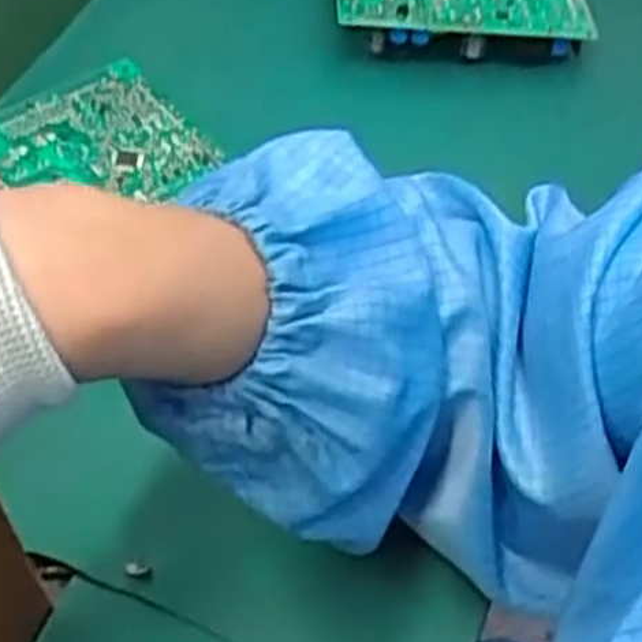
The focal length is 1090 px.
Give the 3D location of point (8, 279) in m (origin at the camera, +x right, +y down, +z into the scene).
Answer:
(-0.073, -0.010, 0.255)

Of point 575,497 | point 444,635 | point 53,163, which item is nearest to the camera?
point 575,497

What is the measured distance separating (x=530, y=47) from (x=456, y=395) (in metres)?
0.277

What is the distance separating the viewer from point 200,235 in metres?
0.308

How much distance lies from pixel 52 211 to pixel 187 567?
18.9cm

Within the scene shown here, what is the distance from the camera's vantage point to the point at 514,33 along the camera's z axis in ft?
1.847

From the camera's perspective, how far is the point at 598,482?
35.4 cm

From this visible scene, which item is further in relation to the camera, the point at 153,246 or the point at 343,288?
the point at 343,288

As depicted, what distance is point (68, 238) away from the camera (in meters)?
0.272

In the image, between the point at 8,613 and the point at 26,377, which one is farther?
the point at 8,613

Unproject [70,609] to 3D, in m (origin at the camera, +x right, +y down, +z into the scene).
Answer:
(-0.095, 0.109, 0.419)

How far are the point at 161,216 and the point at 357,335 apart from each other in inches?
2.59

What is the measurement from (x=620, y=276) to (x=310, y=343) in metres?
0.104

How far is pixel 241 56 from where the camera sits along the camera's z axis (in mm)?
731

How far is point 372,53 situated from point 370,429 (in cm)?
30.0

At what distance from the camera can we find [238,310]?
30.4 centimetres

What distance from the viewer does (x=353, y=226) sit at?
32.8 cm

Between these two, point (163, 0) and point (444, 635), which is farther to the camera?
point (163, 0)

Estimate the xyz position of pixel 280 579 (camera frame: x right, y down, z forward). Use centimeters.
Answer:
(-1.5, 9.8, 41.8)

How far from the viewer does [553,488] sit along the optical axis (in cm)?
36.8

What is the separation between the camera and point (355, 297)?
1.049 ft

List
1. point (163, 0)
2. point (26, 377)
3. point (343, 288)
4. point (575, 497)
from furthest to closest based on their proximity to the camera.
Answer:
1. point (163, 0)
2. point (575, 497)
3. point (343, 288)
4. point (26, 377)

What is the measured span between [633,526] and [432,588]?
104 millimetres
